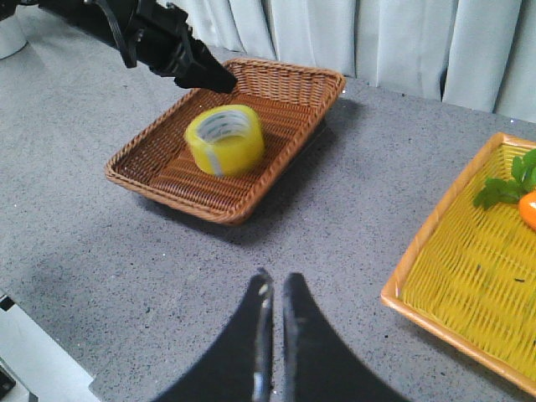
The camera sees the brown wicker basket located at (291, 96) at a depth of 28.1 in.
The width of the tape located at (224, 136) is 4.2 in.
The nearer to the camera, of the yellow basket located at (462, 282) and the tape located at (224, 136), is the yellow basket.
